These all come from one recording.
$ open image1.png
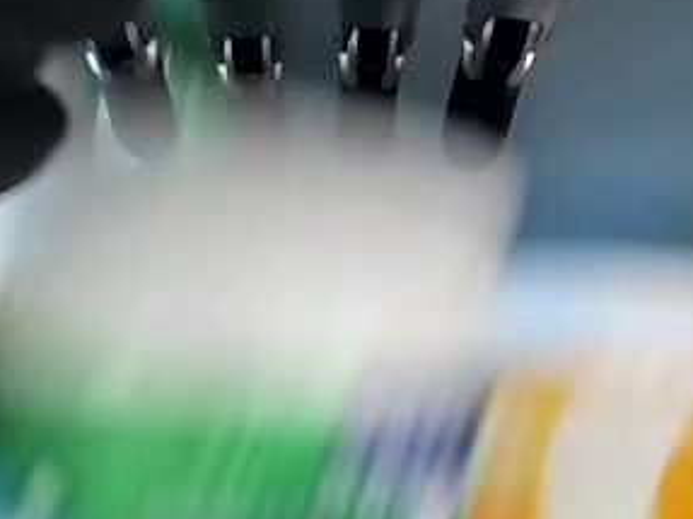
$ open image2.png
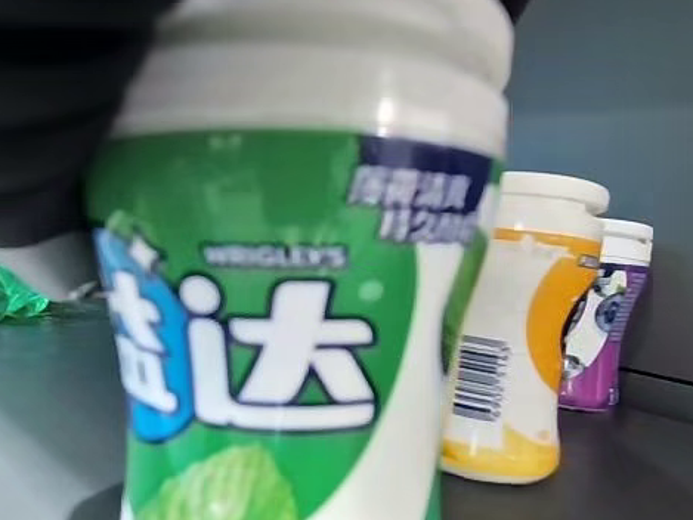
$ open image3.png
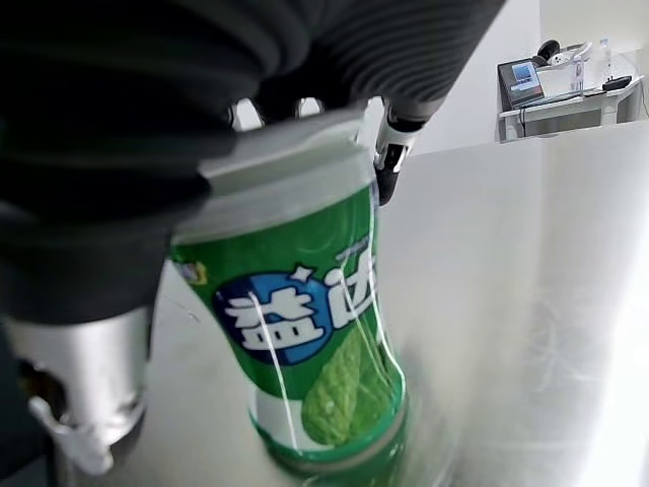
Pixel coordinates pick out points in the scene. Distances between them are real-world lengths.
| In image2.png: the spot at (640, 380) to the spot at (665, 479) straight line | 10.6 cm |
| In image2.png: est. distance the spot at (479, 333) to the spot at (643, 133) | 19.4 cm |
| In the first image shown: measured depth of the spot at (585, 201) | 33.1 cm |
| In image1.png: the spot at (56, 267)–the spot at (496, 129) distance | 9.4 cm |
